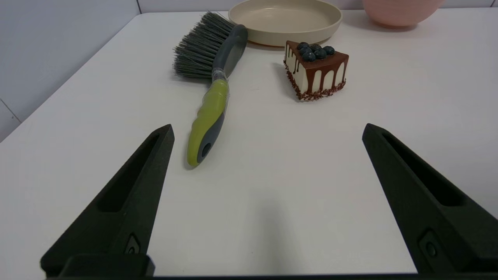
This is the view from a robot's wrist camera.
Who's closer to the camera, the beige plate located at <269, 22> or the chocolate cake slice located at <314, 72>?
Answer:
the chocolate cake slice
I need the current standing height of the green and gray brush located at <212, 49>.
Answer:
0.054 m
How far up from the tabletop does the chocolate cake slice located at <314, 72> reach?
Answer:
0.053 m
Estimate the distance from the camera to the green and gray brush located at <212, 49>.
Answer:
0.345 m
